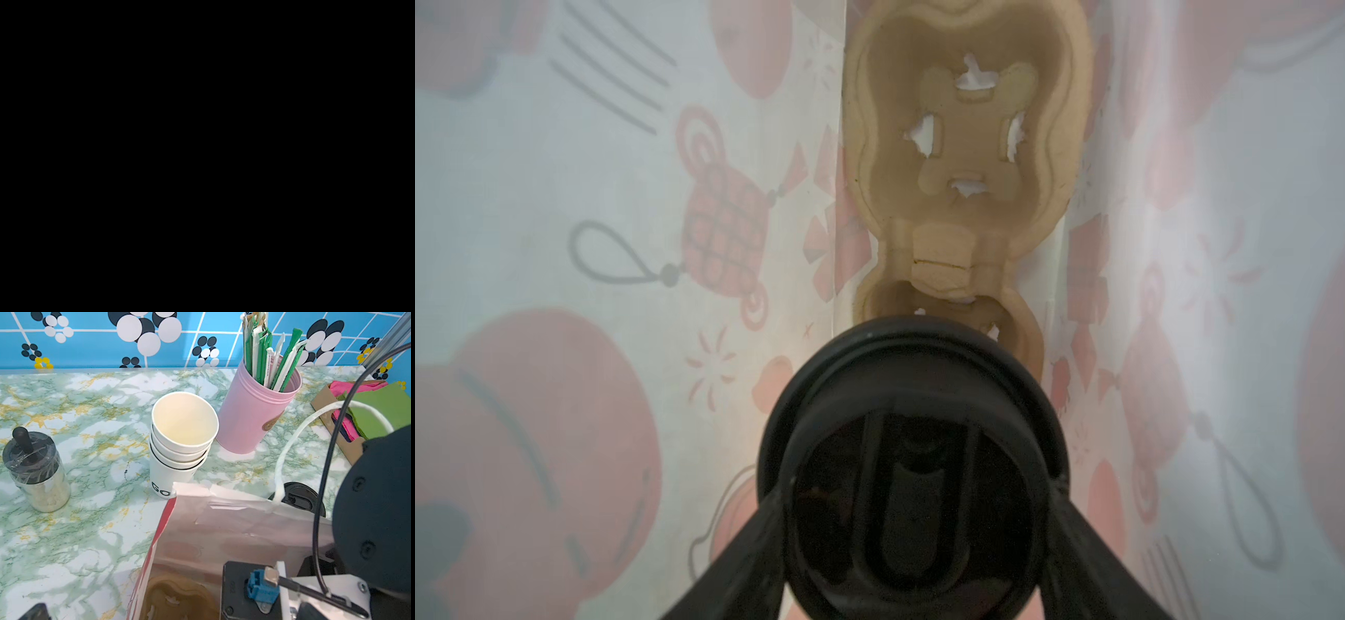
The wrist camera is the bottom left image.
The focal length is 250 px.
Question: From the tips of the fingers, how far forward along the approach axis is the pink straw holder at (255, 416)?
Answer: 36.5cm forward.

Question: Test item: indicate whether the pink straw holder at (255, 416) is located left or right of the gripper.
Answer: Right, I think.

